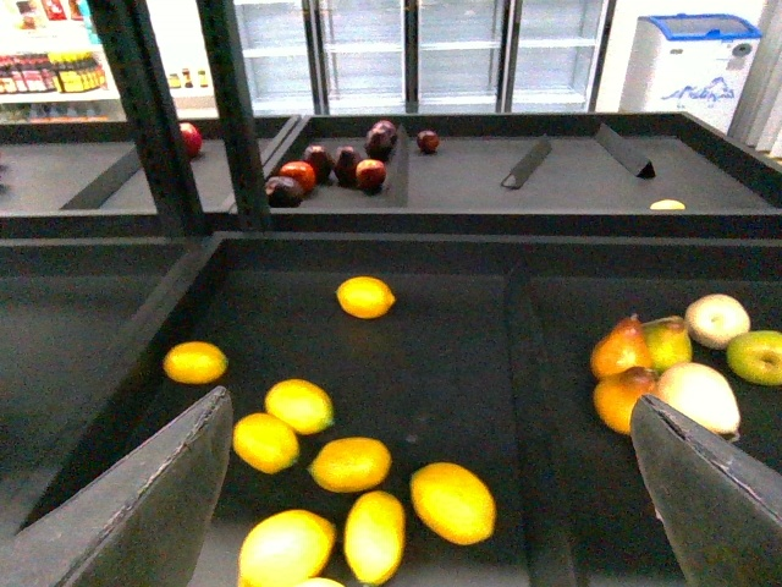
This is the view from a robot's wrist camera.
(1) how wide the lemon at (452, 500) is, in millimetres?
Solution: 88 mm.
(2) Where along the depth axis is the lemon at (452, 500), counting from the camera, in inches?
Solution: 18.2 in.
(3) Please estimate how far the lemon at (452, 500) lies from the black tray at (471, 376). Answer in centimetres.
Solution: 24.0 cm.
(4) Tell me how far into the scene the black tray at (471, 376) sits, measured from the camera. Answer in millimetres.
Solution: 680 mm.
